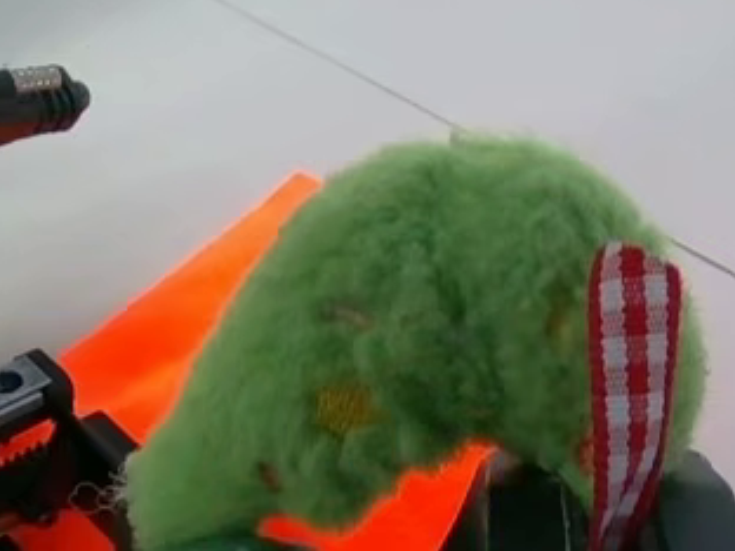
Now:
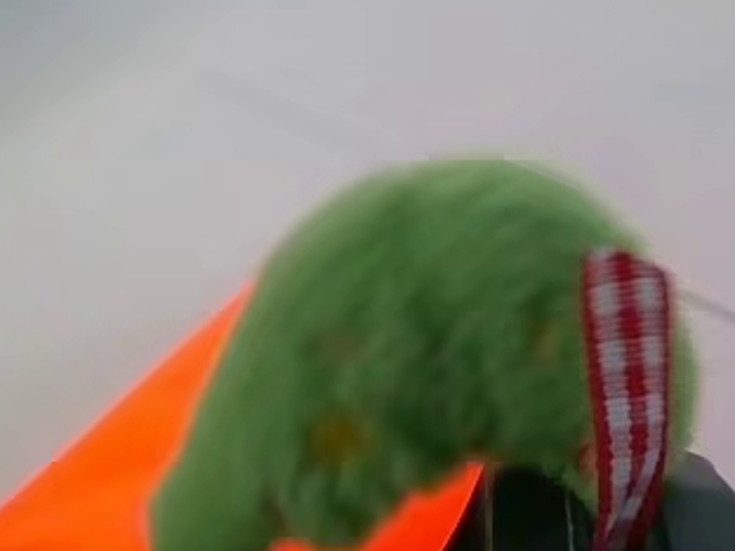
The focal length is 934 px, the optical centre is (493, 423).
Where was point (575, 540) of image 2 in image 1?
on the gripper
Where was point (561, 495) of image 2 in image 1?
on the gripper
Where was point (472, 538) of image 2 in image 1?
on the gripper
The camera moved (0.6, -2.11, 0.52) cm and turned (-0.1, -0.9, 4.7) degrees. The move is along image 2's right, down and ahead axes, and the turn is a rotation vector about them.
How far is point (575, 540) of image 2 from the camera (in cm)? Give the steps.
Same point in image 1: it moves with the camera, so can't triangulate
Depth: about 7.8 cm
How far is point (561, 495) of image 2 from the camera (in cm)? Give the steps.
Same point in image 1: it moves with the camera, so can't triangulate
Depth: about 8.3 cm
